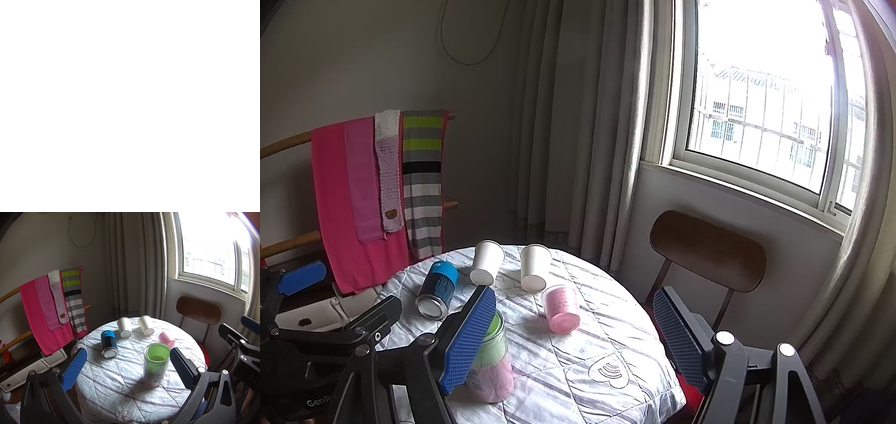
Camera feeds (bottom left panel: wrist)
From the camera's viewpoint, the closer of the round quilted table @ (113, 396) and the blue can @ (108, 343) is the round quilted table.
Edge to edge, the blue can @ (108, 343) spans fifty-nine millimetres.
Comparing the pink cup @ (165, 338) with the green-and-pink cup @ (155, 368), the nearer to the camera is the green-and-pink cup.
